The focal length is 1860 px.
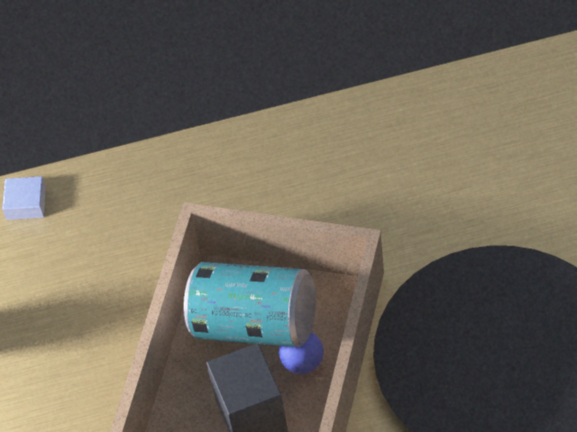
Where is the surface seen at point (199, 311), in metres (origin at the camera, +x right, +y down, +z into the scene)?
(-0.084, 0.090, 1.754)

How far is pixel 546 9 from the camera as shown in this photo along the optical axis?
2.900m

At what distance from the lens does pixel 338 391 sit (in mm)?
1713

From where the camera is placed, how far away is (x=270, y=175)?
1955 millimetres

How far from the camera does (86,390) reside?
1.825m

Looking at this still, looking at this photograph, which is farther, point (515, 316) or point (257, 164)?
point (257, 164)

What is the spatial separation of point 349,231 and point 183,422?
9.63 inches

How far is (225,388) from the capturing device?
1.722 m

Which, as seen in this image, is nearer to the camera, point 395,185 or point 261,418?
point 261,418

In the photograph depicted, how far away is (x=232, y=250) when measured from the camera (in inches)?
74.19

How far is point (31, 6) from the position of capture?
9.838 feet

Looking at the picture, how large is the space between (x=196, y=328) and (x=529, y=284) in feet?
1.102

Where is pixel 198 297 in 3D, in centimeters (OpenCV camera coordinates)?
(-8.4, 7.7, 175.3)

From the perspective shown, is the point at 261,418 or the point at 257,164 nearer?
the point at 261,418

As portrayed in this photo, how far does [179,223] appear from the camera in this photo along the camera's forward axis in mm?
1838

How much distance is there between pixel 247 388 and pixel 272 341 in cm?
5.6

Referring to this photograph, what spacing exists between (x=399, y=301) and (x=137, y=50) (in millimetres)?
1197
